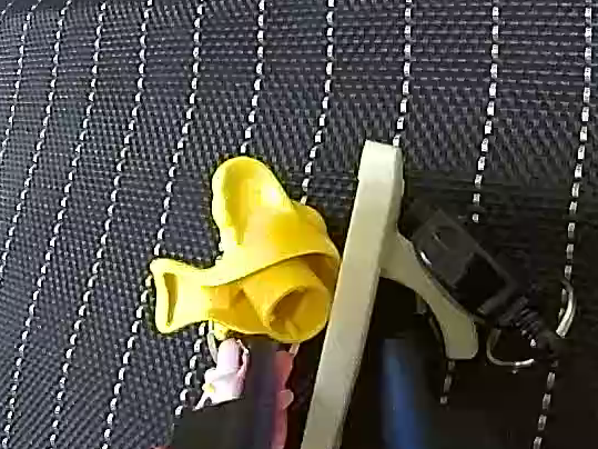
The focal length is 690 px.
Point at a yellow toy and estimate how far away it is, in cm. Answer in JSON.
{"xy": [272, 282], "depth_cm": 11.9}
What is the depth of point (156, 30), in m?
0.190
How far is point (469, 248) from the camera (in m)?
0.115
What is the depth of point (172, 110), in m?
0.180
